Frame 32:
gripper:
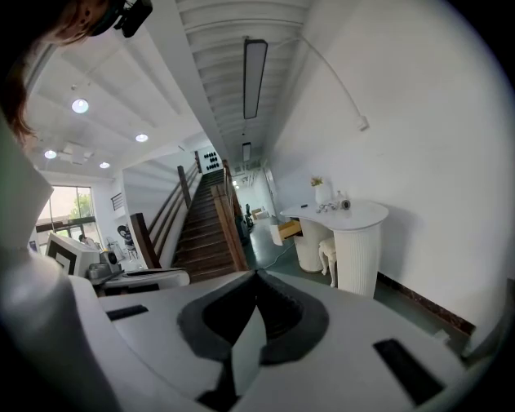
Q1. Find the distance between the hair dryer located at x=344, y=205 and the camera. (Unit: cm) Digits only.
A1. 77

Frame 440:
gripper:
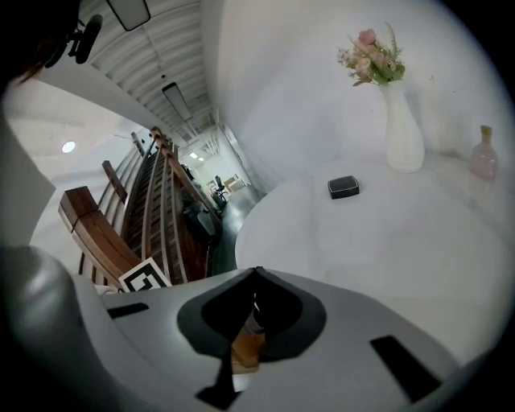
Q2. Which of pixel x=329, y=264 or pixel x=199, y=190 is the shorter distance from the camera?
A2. pixel x=329, y=264

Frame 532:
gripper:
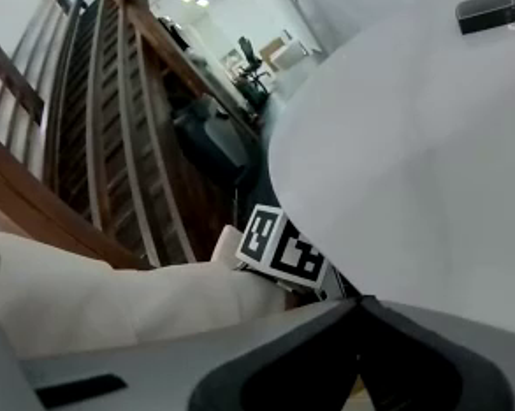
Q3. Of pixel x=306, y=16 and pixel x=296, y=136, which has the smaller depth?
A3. pixel x=296, y=136

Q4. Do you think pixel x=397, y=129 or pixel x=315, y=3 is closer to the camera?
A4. pixel x=397, y=129

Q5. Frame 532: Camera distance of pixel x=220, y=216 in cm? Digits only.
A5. 165

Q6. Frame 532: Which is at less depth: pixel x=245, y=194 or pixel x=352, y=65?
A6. pixel x=352, y=65

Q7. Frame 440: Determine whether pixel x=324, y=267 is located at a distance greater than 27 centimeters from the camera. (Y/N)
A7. N

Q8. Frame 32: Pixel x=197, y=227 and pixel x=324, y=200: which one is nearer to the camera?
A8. pixel x=324, y=200

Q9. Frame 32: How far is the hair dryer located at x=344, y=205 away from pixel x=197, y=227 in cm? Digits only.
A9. 273

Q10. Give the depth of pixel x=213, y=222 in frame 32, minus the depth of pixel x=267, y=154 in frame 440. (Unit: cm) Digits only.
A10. 129

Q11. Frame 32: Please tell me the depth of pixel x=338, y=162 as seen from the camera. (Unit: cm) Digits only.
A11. 106

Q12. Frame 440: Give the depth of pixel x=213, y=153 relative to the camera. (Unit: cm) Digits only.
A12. 377

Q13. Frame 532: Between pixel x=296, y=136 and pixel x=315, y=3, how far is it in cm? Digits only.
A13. 232

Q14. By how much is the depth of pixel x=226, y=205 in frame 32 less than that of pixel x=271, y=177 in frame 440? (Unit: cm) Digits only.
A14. 23

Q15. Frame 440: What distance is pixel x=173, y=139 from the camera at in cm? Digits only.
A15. 257

